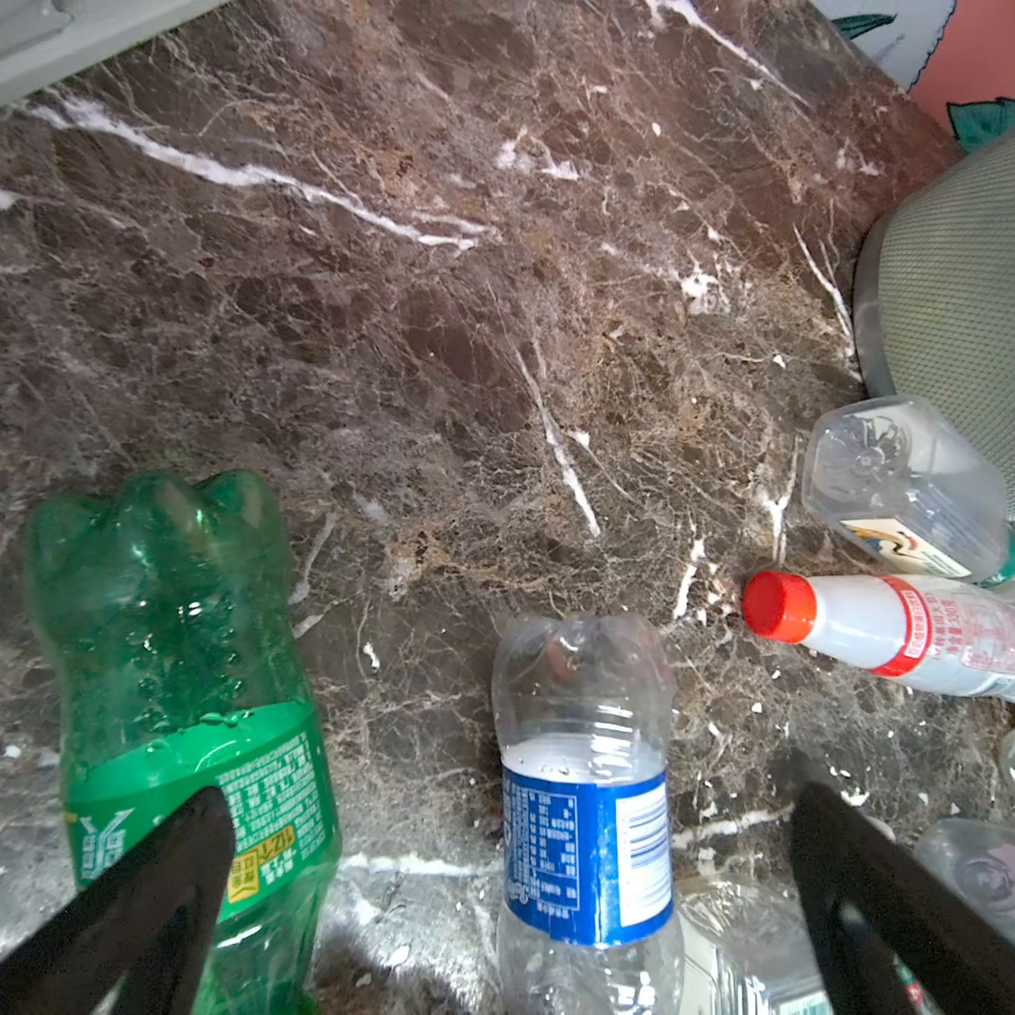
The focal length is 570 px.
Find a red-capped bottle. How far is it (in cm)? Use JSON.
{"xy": [940, 642], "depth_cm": 26.7}
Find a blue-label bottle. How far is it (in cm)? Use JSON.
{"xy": [581, 844], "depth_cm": 17.2}
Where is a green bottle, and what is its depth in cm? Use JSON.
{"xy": [176, 633], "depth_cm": 13.9}
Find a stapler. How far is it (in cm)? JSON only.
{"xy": [2, 52], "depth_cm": 17.9}
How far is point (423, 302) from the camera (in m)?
0.24
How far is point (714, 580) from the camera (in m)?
0.28
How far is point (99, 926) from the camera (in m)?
0.07
